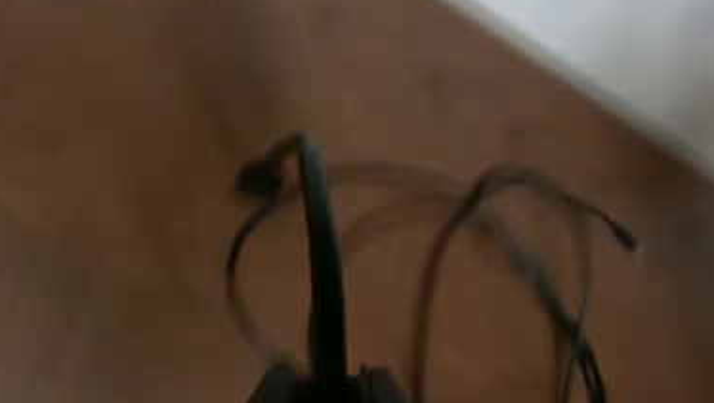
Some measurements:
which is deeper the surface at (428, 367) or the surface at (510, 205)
surface at (510, 205)
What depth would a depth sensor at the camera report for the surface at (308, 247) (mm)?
435
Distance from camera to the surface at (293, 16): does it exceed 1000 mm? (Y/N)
N.
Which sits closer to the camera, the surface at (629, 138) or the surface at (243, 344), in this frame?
surface at (243, 344)
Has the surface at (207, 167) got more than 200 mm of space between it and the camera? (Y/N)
Y.
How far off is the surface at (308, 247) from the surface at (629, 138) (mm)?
385
